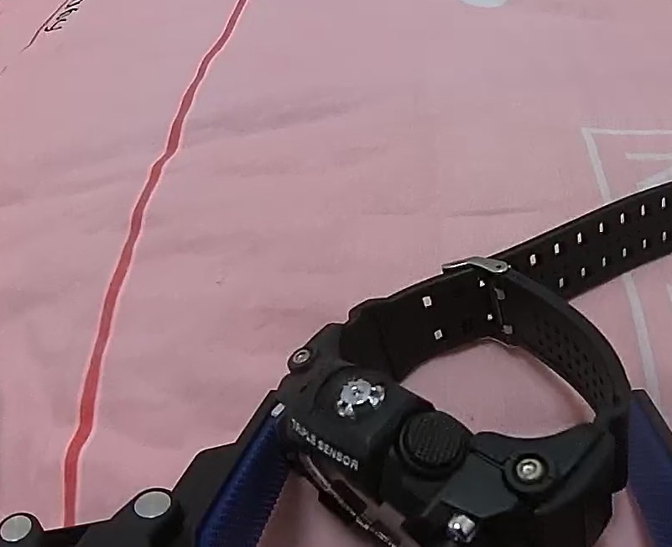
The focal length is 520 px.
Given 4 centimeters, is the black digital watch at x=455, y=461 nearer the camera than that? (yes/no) No
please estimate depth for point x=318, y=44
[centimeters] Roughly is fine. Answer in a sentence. From the viewpoint of this photo, point x=318, y=44 is 23 centimeters away.
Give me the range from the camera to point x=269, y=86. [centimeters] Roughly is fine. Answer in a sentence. The distance from the camera to point x=269, y=86 is 21 centimeters.
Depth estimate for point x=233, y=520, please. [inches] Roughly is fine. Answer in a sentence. The estimated depth of point x=233, y=520 from the camera is 3 inches.
